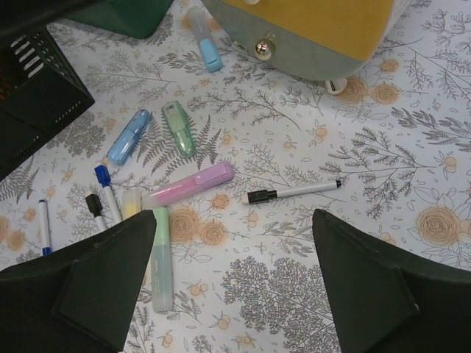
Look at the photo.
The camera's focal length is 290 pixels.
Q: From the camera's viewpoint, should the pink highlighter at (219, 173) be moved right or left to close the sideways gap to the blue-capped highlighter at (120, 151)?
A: left
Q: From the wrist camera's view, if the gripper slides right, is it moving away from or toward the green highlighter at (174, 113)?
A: away from
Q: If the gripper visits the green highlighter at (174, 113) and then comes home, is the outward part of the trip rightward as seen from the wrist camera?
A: no
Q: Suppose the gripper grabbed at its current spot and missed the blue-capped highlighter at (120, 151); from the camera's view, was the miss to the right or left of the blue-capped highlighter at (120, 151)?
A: right
